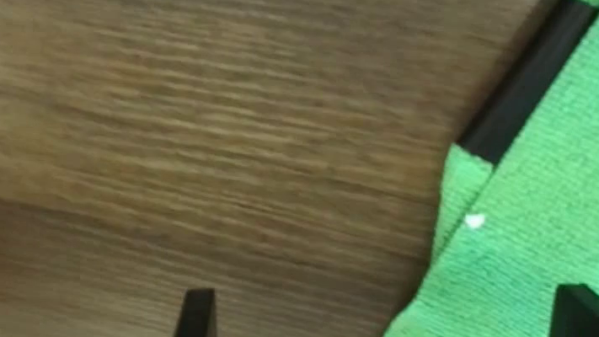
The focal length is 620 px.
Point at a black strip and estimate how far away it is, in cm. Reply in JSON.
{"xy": [508, 107], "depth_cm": 18.7}
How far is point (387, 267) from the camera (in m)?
0.214
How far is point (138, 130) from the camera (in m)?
0.212
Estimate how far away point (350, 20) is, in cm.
19.2
